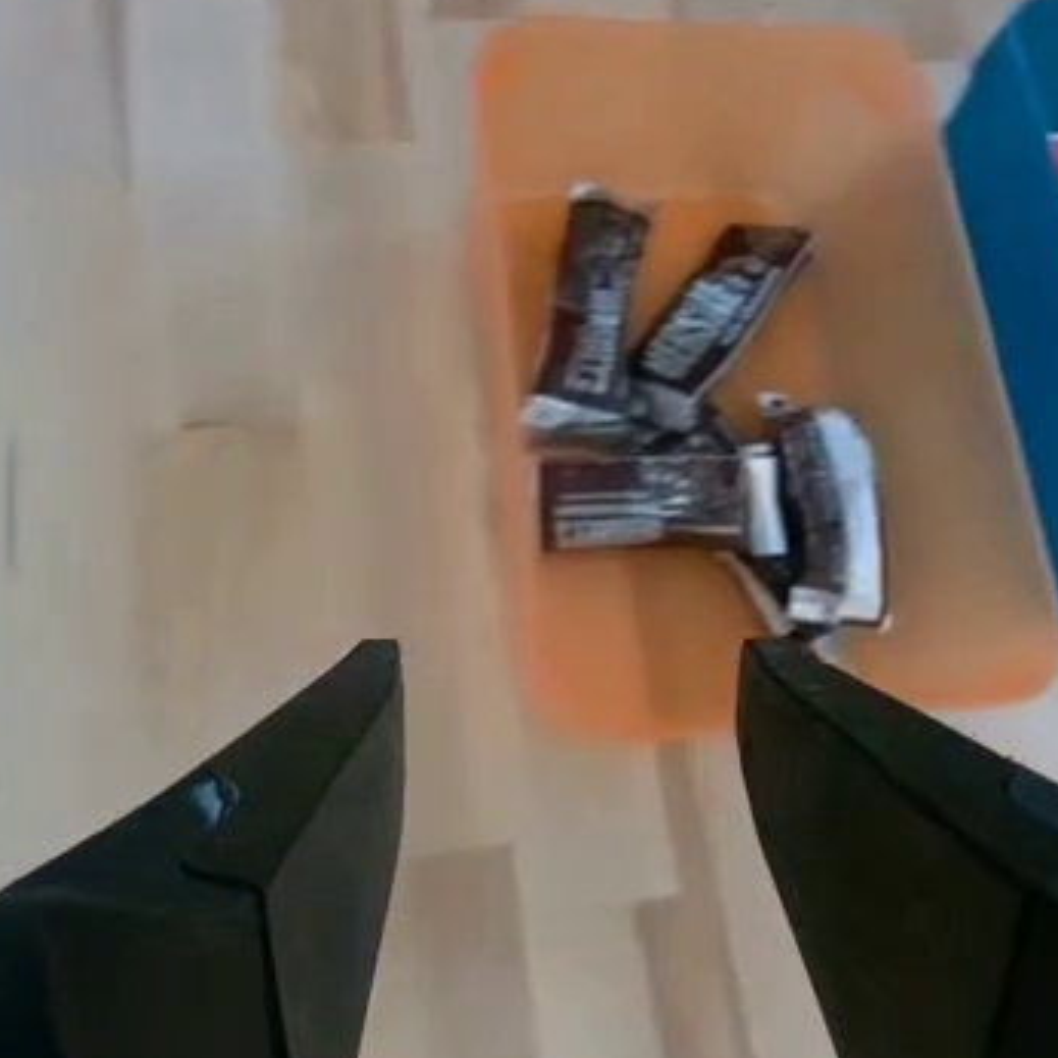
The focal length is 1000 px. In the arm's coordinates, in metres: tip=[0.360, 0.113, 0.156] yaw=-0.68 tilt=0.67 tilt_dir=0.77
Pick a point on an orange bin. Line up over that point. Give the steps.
Orange bin: pixel (735, 120)
Where the gripper would land: (487, 777)
Error right in the picture ≈ 0.071 m
Error up in the picture ≈ 0.189 m
Picture right, in the arm's axes = (cos(yaw), sin(yaw)) = (cos(-0.68), sin(-0.68)) = (0.778, -0.629)
Picture up, in the arm's axes = (-sin(yaw), cos(yaw)) = (0.629, 0.778)
Move = error right × picture right + error up × picture up = 0.071 × (0.778, -0.629) + 0.189 × (0.629, 0.778) = (0.174, 0.102) m
Goal = tip + move = (0.360, 0.113) + (0.174, 0.102) = (0.534, 0.215) m
Length of the move = √(0.174² + 0.102²) = 0.202 m
Lined up before the move (within 0.02 m)? 0.202 ≥ 0.02, so no
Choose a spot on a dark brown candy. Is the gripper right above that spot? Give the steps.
Dark brown candy: pixel (707, 325)
Where the gripper would land: (487, 777)
Error right in the picture ≈ 0.064 m
Error up in the picture ≈ 0.130 m
Picture right, in the arm's axes = (cos(yaw), sin(yaw)) = (cos(-0.68), sin(-0.68)) = (0.778, -0.629)
Picture up, in the arm's axes = (-sin(yaw), cos(yaw)) = (0.629, 0.778)
Move = error right × picture right + error up × picture up = 0.064 × (0.778, -0.629) + 0.130 × (0.629, 0.778) = (0.132, 0.061) m
Goal = tip + move = (0.360, 0.113) + (0.132, 0.061) = (0.492, 0.174) m
Length of the move = √(0.132² + 0.061²) = 0.145 m
Lined up (within 0.02 m)? 0.145 ≥ 0.02, so no
